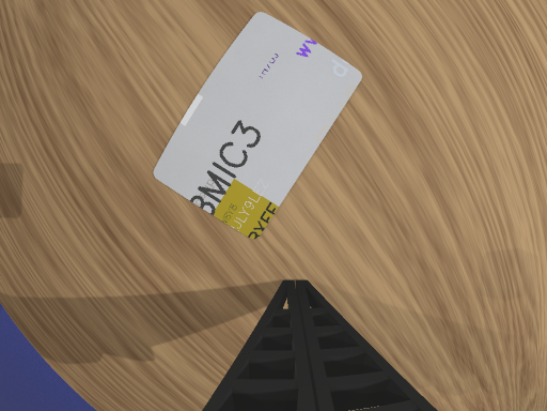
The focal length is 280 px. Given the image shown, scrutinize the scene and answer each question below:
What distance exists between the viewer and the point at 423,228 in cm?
12.0

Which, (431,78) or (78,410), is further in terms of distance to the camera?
(78,410)

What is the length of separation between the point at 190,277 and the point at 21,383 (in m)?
2.514

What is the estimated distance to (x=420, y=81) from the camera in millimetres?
107

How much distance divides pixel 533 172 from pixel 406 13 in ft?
0.391

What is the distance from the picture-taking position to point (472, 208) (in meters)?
0.119

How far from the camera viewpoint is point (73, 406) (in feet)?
3.883

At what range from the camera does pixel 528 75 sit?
4.12 inches

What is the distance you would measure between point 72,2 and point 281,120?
0.136 meters

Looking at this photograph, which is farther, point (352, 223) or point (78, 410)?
point (78, 410)

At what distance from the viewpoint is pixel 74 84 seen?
10.4 cm

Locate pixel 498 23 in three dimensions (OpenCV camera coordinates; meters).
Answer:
(0.131, -0.106, 0.099)

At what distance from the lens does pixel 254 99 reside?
107 millimetres

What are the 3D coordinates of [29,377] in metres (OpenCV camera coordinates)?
(-1.720, 1.208, 1.150)

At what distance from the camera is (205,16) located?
10.1 centimetres

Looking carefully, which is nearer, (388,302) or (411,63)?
(411,63)

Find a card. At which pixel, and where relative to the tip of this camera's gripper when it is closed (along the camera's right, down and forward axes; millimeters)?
(256, 123), offset (-16, -69, -13)

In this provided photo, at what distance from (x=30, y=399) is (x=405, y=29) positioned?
279.2cm
